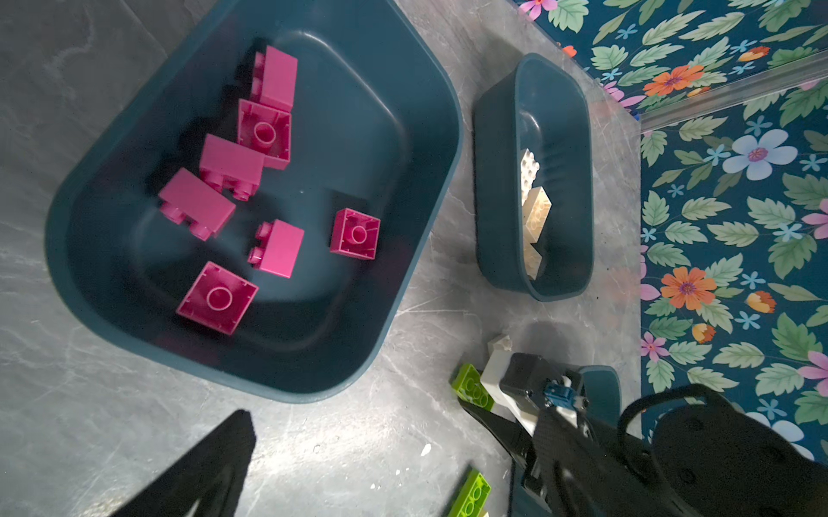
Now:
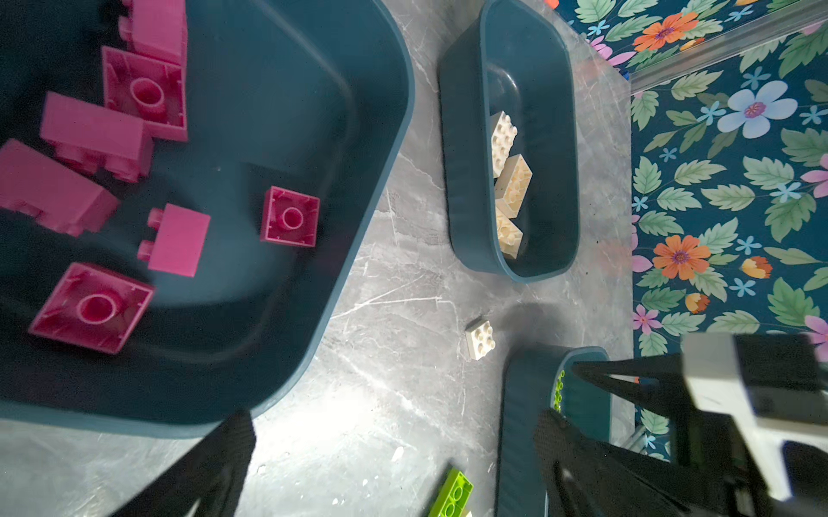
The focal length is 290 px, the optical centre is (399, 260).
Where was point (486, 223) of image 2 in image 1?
[514, 246]
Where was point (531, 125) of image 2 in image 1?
[551, 161]
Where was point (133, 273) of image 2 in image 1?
[243, 273]
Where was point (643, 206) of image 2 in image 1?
[652, 237]
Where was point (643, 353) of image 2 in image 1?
[650, 379]
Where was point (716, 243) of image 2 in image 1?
[721, 276]
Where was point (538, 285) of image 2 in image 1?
[553, 306]
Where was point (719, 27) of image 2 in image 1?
[724, 79]
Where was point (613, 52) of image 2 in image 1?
[625, 95]
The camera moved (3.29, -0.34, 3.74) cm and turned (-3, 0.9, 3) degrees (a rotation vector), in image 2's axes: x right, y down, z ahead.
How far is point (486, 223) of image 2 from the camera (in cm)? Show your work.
In image 1: (514, 246)
Lens distortion: small
Without the rotation = (514, 246) rotated by (3, -0.9, -3) degrees = (508, 225)
Disparity in x = 508 - 486 = 22 px
Pixels from centre = 508 - 399 = 109 px
Depth = (focal length × move right - pixels from centre × move ahead) / disparity = (290 × 3.29 - 109 × 3.74) / 22 = (954.1 - 407.66) / 22 = 546.44 / 22 = 24.8 cm
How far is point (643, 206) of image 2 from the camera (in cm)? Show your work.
In image 1: (652, 237)
Lens distortion: small
Without the rotation = (652, 237) rotated by (3, -0.9, -3) degrees = (644, 209)
Disparity in y = 209 - 206 = 3 px, too small to triangulate
Depth ≈ 63.2 cm
